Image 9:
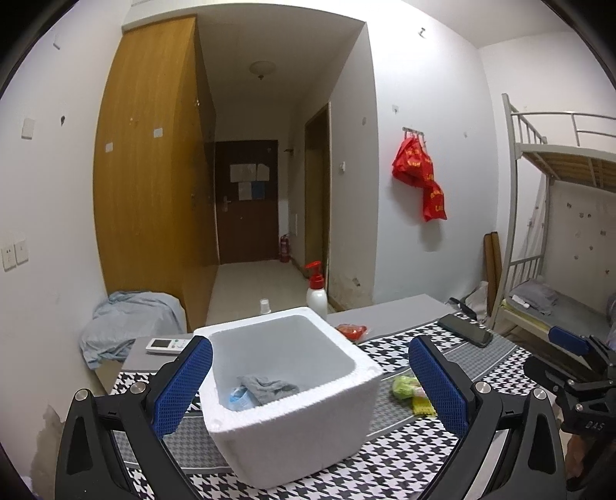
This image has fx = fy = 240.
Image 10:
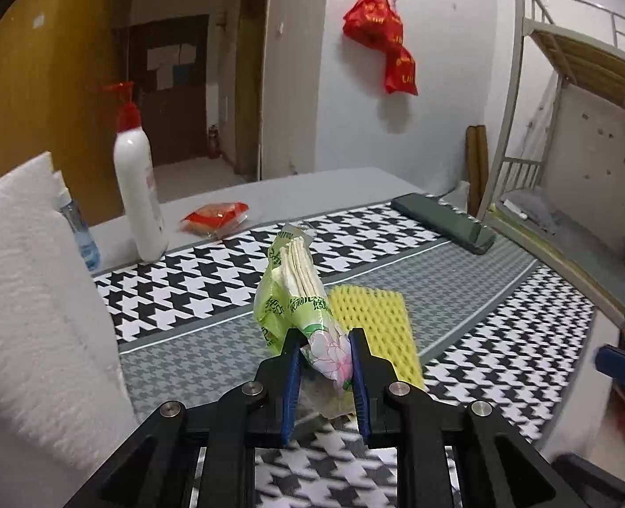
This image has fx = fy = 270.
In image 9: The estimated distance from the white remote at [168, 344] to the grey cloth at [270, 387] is 35.8 cm.
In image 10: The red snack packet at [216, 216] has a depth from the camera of 31.8 cm.
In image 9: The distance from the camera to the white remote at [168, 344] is 47.1 cm.
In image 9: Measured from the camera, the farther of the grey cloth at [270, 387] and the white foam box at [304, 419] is the grey cloth.
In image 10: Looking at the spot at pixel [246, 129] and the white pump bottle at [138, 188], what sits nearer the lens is the white pump bottle at [138, 188].
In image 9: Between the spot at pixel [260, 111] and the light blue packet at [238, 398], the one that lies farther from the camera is the spot at pixel [260, 111].
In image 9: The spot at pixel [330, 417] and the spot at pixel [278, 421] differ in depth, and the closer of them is the spot at pixel [278, 421].
